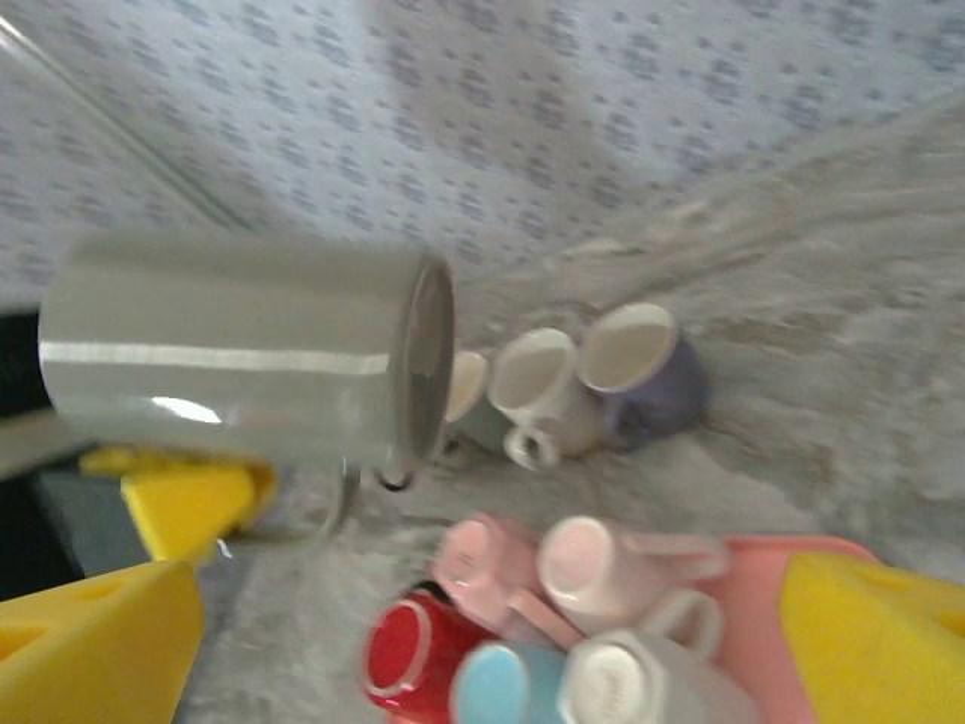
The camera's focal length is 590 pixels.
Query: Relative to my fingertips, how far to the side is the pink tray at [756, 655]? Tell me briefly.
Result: 0.169 m right or so.
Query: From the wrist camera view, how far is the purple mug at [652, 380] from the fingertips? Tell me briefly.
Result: About 0.377 m.
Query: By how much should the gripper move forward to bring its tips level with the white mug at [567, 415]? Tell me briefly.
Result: Still 0.370 m.
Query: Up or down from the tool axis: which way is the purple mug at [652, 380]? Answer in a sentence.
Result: Go down.
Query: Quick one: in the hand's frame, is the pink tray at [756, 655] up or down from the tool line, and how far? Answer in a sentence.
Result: You'd move 0.248 m down.
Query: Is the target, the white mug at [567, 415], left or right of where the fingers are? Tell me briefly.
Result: Right!
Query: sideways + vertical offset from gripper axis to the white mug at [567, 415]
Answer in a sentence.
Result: It's 0.072 m right and 0.185 m down.
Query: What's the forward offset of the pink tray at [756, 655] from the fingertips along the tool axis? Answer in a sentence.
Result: It's 0.181 m.
